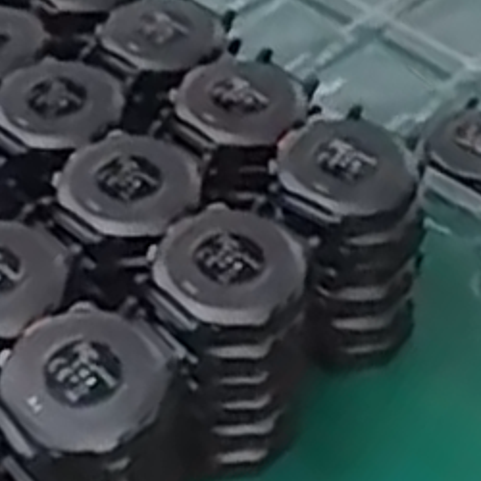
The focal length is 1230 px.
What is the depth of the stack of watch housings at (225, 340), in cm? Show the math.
Edge pixels: (224, 204), (218, 476)
True size ≈ 9.1 cm
Apparent size = √((224 − 218)² + (476 − 204)²) = 272 px
Distance = focal length × true size / apparent size = 1230 × 9.1 / 272 = 41.2 cm
